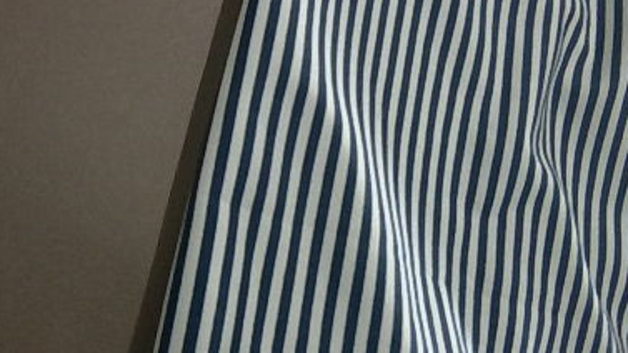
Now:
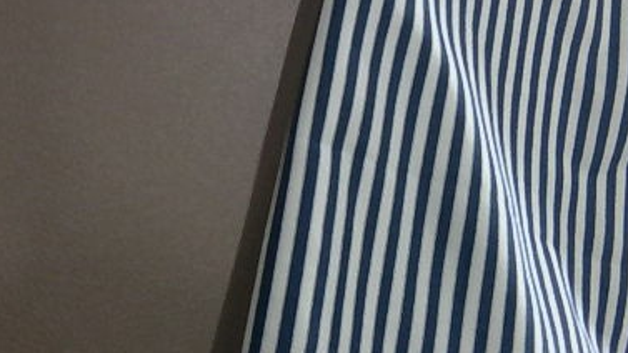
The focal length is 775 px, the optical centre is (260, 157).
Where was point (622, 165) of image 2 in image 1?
[512, 207]
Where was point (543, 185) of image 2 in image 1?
[436, 228]
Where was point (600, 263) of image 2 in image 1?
[490, 299]
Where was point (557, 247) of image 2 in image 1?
[448, 285]
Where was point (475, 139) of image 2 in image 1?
[366, 191]
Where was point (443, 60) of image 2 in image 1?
[337, 120]
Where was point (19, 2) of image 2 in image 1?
out of view
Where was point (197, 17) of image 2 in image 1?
[104, 87]
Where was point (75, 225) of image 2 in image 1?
out of view
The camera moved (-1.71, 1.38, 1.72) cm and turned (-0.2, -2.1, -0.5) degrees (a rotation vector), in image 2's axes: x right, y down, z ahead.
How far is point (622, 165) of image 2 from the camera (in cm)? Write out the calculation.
In image 1: (512, 207)
Lens distortion: small
Corrected for the turn = (512, 207) rotated by (0.2, 2.1, 0.5) degrees = (543, 207)
Disparity in x = 543 - 622 = -79 px
Pixels from centre = 543 - 260 = 283 px
Depth = (focal length * move right - pixels from centre * move ahead) / disparity = (775 * (-1.71) - 283 * 1.72) / (-79) = (-1325.25 - 486.76) / (-79) = -1812.01 / (-79) = 22.9 cm
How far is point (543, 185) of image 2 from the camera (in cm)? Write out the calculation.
In image 1: (436, 228)
Lens distortion: small
Corrected for the turn = (436, 228) rotated by (0.2, 2.1, 0.5) degrees = (465, 228)
Disparity in x = 465 - 543 = -78 px
Pixels from centre = 465 - 260 = 205 px
Depth = (focal length * move right - pixels from centre * move ahead) / disparity = (775 * (-1.71) - 205 * 1.72) / (-78) = (-1325.25 - 352.6) / (-78) = -1677.85 / (-78) = 21.5 cm
